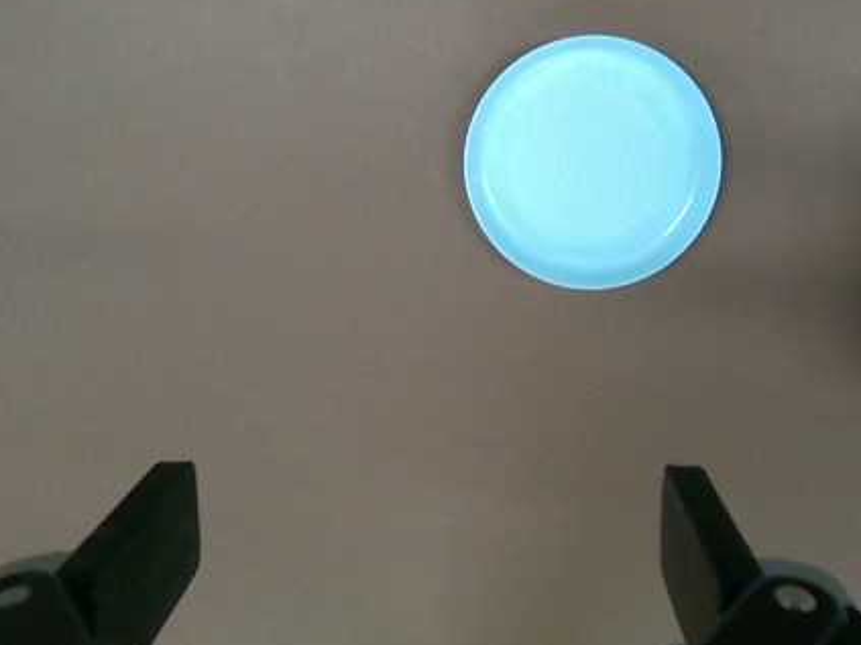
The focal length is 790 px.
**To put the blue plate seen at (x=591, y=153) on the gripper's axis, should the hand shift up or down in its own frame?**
up

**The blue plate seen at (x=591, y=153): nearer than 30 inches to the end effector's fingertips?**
yes

